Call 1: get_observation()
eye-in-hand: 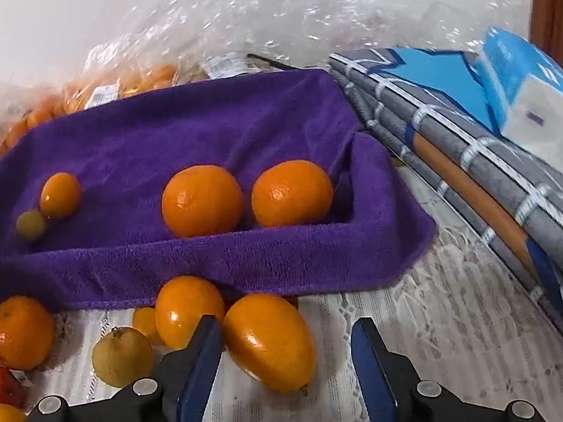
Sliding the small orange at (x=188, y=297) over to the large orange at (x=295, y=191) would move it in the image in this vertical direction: up.
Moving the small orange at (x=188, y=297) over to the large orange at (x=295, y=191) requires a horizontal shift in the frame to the right.
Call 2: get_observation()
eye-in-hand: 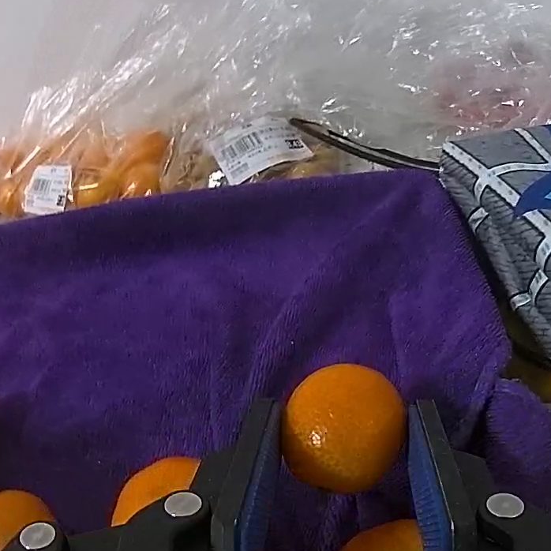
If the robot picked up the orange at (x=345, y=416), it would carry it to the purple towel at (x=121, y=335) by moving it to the left in the frame.
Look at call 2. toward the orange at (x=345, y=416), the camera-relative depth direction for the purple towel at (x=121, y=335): closer
